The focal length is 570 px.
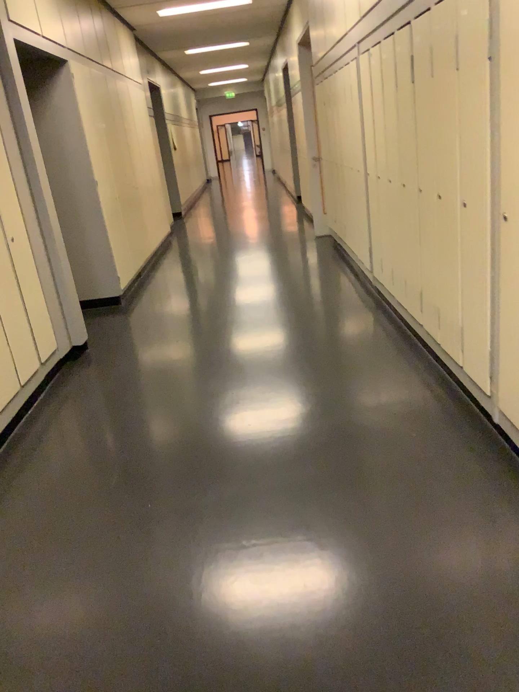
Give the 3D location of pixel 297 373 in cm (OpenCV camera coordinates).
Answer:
(23, 21, 342)

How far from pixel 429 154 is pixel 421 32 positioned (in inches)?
21.8

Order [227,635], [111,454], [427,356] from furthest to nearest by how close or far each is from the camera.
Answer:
[427,356] > [111,454] > [227,635]

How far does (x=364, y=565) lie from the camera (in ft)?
6.16

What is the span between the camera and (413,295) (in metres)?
3.43

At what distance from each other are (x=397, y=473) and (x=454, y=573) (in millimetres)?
578

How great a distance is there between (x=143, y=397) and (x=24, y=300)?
952 millimetres

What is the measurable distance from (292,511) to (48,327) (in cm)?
231

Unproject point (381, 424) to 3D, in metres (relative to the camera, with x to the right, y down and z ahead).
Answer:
(0.59, 0.41, 2.73)

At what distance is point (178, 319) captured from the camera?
4754 millimetres

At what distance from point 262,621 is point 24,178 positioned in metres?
3.08

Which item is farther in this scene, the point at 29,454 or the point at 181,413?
the point at 181,413

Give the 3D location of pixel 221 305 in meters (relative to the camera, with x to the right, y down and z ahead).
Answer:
(-0.32, -0.28, 4.95)

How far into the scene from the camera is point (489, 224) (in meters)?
2.15

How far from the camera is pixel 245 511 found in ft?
7.34

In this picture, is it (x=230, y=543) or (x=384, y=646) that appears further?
(x=230, y=543)

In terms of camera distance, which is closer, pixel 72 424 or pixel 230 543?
pixel 230 543

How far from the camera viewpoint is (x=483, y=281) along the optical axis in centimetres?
227

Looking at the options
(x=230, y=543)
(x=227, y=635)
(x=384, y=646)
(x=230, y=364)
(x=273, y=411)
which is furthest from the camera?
(x=230, y=364)

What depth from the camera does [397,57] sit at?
10.2 ft

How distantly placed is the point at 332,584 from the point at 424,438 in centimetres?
97

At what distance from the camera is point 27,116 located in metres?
3.73

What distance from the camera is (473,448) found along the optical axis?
8.03ft
